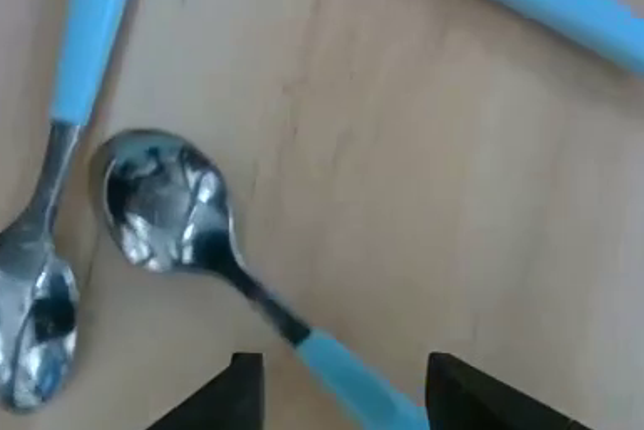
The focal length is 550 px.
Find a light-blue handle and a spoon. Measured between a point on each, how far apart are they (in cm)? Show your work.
Light-blue handle: at (66, 111), depth ≈ 12.9 cm
Spoon: at (159, 184), depth ≈ 12.4 cm
Gap across the image ≈ 3.0 cm
Depth gap = 12.9 - 12.4 = 0.5 cm
Distance = √(gap across the image² + depth gap²) = √(3.0² + 0.5²) = 3.0 cm
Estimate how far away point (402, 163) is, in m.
0.130
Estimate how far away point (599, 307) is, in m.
0.125
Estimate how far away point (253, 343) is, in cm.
12.8
